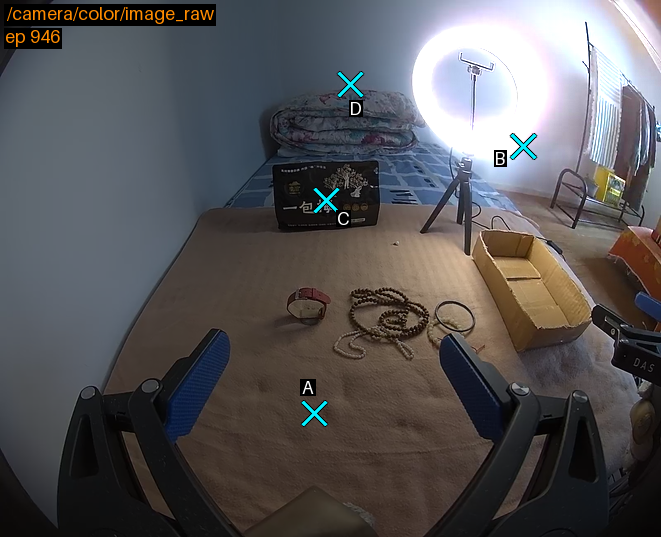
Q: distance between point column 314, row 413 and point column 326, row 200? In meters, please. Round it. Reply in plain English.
From point column 314, row 413 to point column 326, row 200 it is 0.42 meters.
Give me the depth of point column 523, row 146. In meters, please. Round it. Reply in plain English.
Measured from the camera, point column 523, row 146 is 1.41 meters away.
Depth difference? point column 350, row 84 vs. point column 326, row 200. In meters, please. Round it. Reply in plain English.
The extra depth of point column 350, row 84 over point column 326, row 200 is 0.78 meters.
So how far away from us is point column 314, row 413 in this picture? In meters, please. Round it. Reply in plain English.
Point column 314, row 413 sits 0.26 meters from the camera.
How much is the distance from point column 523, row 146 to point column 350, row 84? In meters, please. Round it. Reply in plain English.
Point column 523, row 146 and point column 350, row 84 are 1.40 meters apart.
